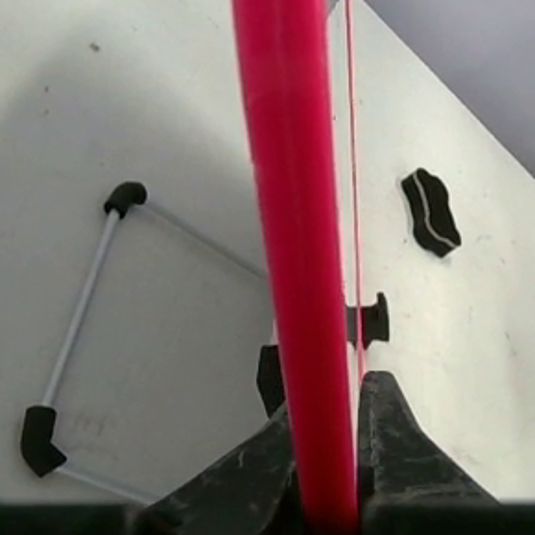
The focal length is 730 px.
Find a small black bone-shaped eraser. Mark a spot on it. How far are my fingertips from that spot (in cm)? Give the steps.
Where the fingertips would meet: at (351, 385), depth ≈ 14.9 cm
Small black bone-shaped eraser: at (434, 227), depth ≈ 57.2 cm
Forward = object depth − fingertip depth = 57.2 − 14.9 = 42.3 cm
Right of the fingertips ≈ 5.1 cm
Down from the fingertips ≈ -7.7 cm
Straight-line distance = √(forward² + right² + down²) = √(42.3² + 5.1² + (-7.7)²) = 43.3 cm
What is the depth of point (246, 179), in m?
0.443
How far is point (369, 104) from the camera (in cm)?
63.3
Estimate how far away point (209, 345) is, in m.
0.351
